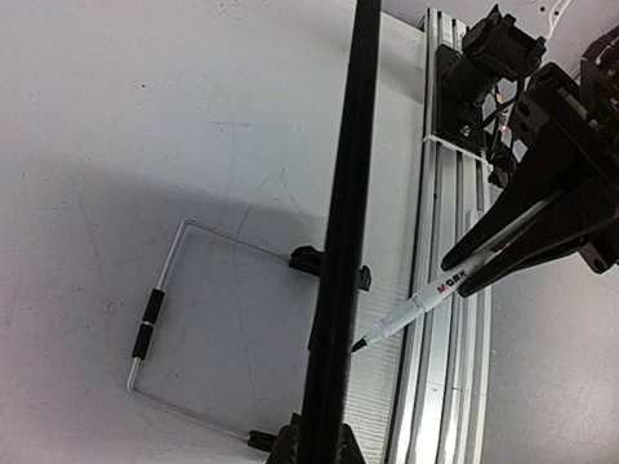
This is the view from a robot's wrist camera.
If I drew a straight line from pixel <584, 402> to pixel <294, 105>, how long would it be? Give it in centimetres. Answer in a sentence. I'd say 47.8 centimetres.
Tell me how far into the scene pixel <197, 387> sits, measured from the camera. Give it in centimetres. Answer in a sentence. Its depth is about 30.9 centimetres.
Looking at this photo, what's the depth of pixel <584, 402>? Give it in centimetres. Tell me briefly. Maybe 41.2 centimetres.
Which of pixel <578, 27> and pixel <45, 18> is at the greater distance from the camera? Tell me briefly. Probably pixel <578, 27>.
What distance separates pixel <543, 12> from the camera? Give it in centimetres. Tell me briefly. Approximately 39.5 centimetres.
Quick check: how far is pixel <35, 75> from pixel <197, 387>? Give it in centimetres. Tell me briefly. ~35.1 centimetres
Estimate how far pixel <543, 12> lies from pixel <45, 18> in the physical scene. Give it in centimetres. Answer in a sentence. I'd say 57.4 centimetres.
